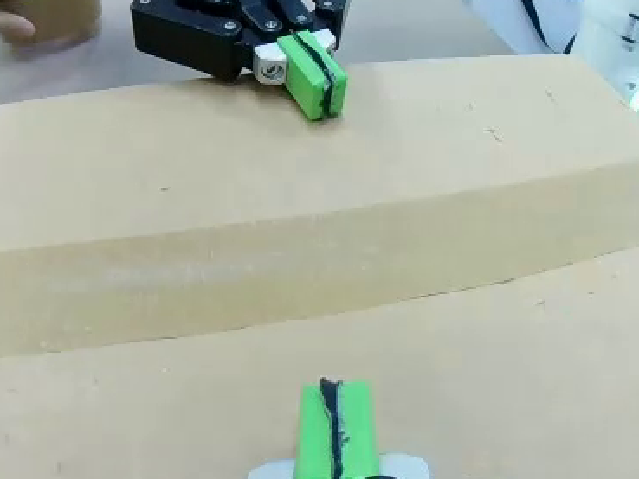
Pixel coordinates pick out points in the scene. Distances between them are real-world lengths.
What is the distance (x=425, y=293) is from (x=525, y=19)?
184.7 centimetres

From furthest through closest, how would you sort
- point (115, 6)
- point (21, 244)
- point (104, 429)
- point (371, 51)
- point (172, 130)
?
point (115, 6), point (371, 51), point (172, 130), point (21, 244), point (104, 429)

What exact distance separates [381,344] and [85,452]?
0.09 meters

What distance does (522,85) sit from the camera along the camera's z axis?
0.31m

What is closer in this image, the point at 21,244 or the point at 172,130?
the point at 21,244

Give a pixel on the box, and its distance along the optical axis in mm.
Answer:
(262, 272), 198 mm

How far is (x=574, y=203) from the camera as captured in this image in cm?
23.2

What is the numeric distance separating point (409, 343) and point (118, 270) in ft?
0.31

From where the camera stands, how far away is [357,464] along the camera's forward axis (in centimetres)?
11.5

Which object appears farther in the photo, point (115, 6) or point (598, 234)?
point (115, 6)

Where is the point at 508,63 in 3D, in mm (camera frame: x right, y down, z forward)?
(103, -96, 323)

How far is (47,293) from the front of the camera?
0.604ft

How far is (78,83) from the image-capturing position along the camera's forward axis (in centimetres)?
49.9

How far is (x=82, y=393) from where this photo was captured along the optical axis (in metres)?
0.16

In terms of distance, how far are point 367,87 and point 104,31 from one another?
1.293ft

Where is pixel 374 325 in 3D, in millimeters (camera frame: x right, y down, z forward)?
(16, 25, 181)

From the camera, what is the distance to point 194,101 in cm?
28.2

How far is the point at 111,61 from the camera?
0.53m
